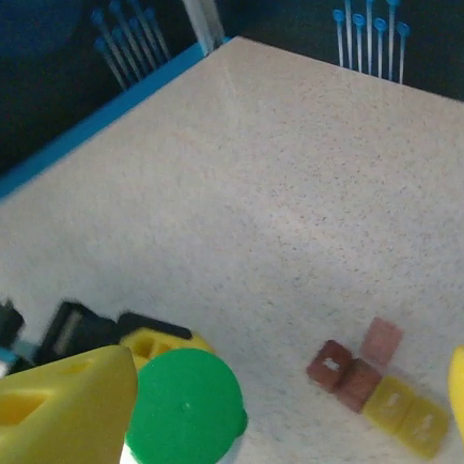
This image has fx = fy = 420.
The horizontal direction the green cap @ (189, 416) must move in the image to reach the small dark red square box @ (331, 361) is right.
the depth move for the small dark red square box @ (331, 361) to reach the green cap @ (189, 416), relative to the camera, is closer
